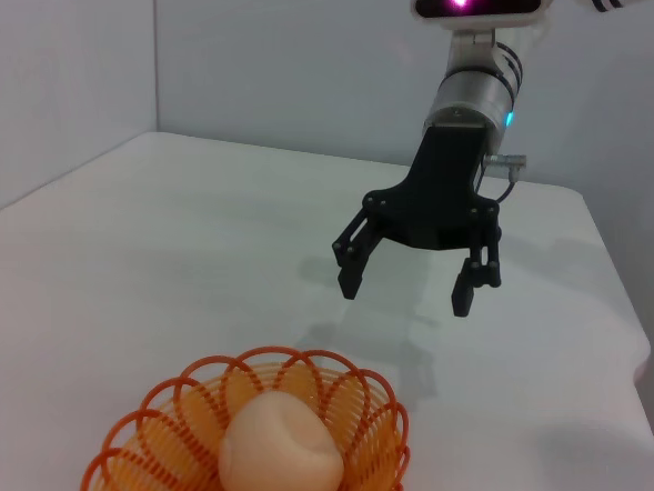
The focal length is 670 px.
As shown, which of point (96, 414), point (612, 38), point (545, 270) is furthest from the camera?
point (612, 38)

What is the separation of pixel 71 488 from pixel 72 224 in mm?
343

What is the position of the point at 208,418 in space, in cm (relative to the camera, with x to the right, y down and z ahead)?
(-6.4, 9.4, 36.7)

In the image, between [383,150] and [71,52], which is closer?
[71,52]

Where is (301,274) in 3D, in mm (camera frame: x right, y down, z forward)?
(-22, 26, 594)

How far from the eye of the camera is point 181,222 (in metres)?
0.672

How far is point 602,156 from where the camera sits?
34.16 inches

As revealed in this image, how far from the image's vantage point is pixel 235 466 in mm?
320

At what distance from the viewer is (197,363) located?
1.218 ft

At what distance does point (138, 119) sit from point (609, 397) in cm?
67.0

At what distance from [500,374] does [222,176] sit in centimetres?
44.9

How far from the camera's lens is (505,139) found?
884mm

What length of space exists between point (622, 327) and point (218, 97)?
1.948ft

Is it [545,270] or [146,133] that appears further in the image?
[146,133]

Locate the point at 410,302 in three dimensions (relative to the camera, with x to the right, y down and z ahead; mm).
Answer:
(70, 48, 568)

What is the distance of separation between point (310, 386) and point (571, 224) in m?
0.484

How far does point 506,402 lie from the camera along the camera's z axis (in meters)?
0.455

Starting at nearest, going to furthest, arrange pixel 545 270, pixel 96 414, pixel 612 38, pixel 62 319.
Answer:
pixel 96 414, pixel 62 319, pixel 545 270, pixel 612 38

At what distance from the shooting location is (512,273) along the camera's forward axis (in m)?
0.642

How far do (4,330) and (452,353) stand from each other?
31.9 cm

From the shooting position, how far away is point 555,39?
0.823 m

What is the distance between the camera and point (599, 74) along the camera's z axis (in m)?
0.830

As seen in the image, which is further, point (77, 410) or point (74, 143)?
point (74, 143)
